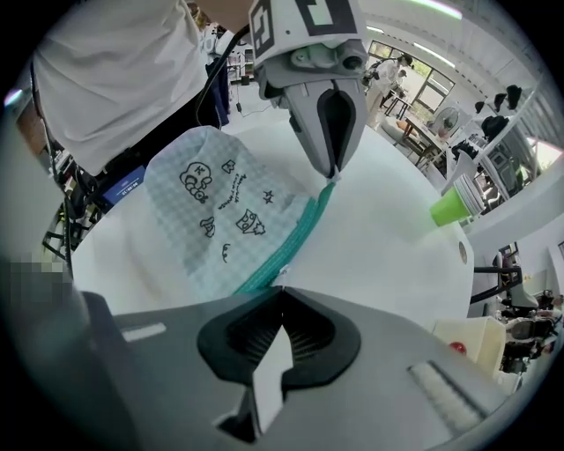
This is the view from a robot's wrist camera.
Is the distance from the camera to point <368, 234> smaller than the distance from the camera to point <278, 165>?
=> Yes.
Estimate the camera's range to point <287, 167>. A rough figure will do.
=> 18 cm.
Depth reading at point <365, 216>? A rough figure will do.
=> 17 cm.
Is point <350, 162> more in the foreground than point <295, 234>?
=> No.
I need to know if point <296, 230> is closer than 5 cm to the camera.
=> No.
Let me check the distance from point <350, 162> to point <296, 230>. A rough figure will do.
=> 18 cm.
